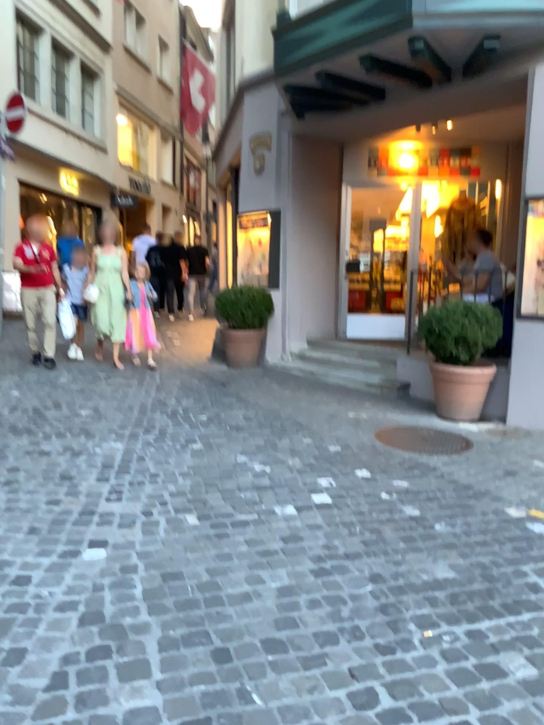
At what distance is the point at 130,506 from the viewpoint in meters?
3.12

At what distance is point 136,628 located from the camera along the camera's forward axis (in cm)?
206

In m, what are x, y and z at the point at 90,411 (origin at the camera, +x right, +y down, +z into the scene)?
(-1.39, 0.43, 4.61)

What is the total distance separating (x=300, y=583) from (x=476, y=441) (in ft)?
8.29

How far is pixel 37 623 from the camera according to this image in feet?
6.84

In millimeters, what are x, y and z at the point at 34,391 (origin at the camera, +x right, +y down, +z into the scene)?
(-1942, 298, 4914)

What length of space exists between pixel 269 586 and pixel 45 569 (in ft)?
3.01

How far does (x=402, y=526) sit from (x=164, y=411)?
2360 millimetres

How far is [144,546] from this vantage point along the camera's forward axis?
2.68m

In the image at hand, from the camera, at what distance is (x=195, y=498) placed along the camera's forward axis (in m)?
3.27

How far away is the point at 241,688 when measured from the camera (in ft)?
5.74

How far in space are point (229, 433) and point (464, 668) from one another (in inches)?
105

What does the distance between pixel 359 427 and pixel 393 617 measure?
2456 millimetres

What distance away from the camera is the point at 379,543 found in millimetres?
2812

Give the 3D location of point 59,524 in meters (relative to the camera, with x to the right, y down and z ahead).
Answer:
(-1.02, 0.82, 2.89)

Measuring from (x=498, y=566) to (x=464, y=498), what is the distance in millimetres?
791

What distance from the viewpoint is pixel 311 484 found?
11.5 ft

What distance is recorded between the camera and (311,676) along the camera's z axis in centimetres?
183
